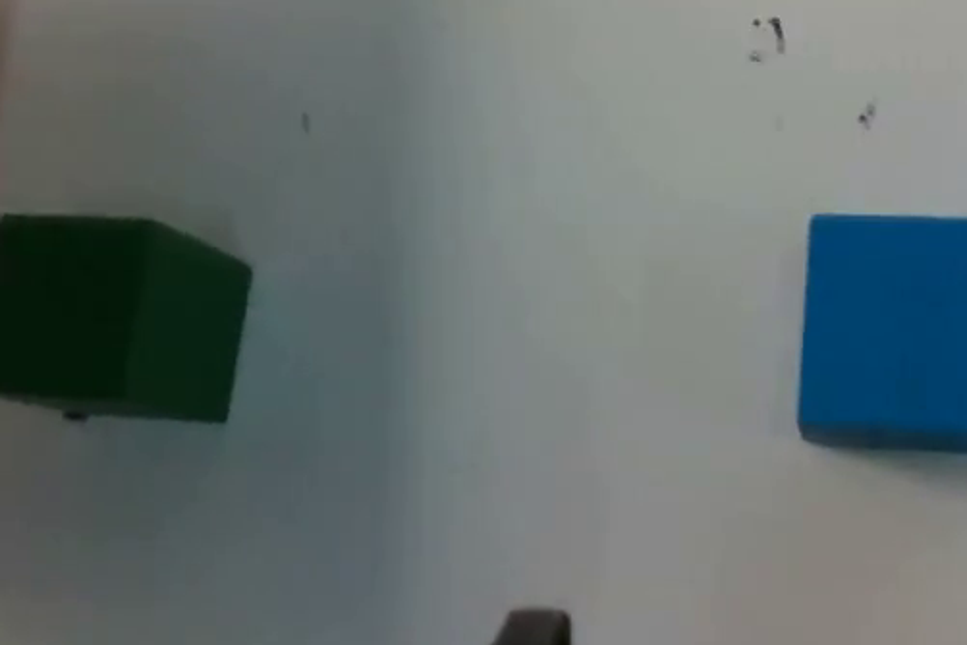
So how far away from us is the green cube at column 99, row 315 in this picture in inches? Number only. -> 12.2
